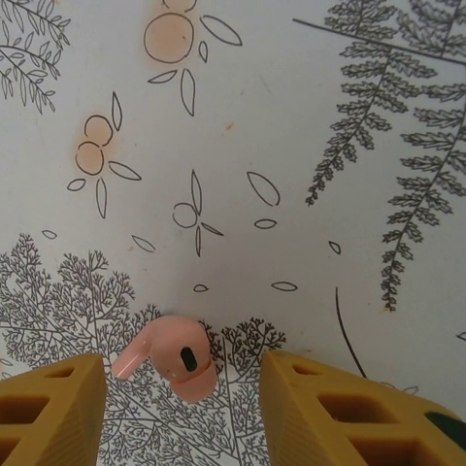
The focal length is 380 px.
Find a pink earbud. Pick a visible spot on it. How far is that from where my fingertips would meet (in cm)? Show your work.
Where the fingertips would meet: pixel (182, 371), depth ≈ 9.4 cm
Pink earbud: pixel (174, 342), depth ≈ 9.5 cm
Ahead = object depth - fingertip depth = 9.5 - 9.4 = 0.1 cm
Right of the fingertips ≈ -0.2 cm
Down from the fingertips ≈ -0.7 cm
Straight-line distance = √(ahead² + right² + down²) = √(0.1² + (-0.2)² + (-0.7)²) = 0.7 cm
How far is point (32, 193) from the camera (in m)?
0.117
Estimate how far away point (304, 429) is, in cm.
6.3
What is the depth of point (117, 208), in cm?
10.5
